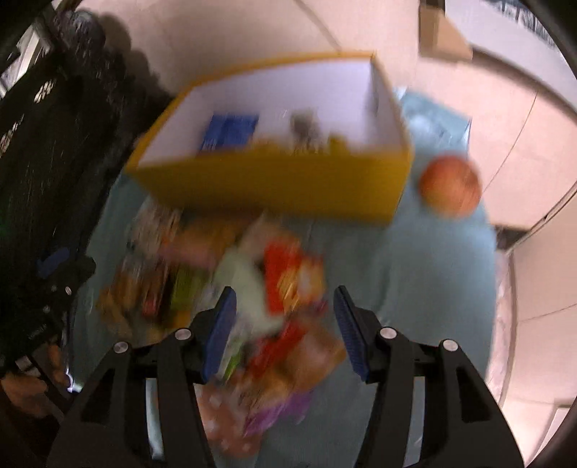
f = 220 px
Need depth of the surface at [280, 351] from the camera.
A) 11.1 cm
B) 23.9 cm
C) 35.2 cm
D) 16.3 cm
D
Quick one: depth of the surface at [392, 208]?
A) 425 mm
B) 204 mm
B
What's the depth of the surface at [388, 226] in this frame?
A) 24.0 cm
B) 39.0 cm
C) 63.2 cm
A
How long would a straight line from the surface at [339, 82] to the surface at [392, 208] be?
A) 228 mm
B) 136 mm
A
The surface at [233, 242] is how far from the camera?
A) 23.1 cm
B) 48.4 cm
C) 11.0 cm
A
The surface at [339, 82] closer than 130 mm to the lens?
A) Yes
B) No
B
